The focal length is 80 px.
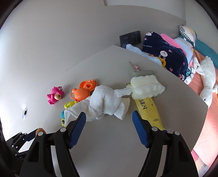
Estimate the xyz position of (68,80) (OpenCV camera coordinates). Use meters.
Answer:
(-0.149, -0.041, 0.285)

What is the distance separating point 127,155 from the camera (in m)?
0.124

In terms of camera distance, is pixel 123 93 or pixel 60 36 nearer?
pixel 123 93

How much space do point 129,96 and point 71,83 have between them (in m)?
0.200

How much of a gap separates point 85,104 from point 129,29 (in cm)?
45.5

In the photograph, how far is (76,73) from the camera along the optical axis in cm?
29.9

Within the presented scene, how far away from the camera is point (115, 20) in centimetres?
29.2

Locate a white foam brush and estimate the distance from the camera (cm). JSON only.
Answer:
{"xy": [145, 86], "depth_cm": 15.2}

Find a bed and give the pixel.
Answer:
[201,84]

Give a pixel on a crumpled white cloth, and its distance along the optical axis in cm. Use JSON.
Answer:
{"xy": [105, 103], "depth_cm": 14.6}

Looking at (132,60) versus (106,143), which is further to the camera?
(132,60)

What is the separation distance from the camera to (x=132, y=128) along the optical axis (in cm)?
15.4

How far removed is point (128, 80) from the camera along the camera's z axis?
0.228 meters

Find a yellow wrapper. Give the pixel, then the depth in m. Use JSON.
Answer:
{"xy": [148, 111], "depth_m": 0.146}

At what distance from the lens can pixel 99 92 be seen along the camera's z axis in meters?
0.147

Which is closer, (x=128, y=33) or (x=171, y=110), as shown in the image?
(x=171, y=110)

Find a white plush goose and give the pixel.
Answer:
[206,76]

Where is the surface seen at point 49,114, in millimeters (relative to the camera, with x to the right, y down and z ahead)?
(-193, 75, 213)

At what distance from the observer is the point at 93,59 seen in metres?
0.335

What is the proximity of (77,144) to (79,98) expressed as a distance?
11.1 centimetres

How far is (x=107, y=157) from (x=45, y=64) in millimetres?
370

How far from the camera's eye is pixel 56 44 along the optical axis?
9.18 inches
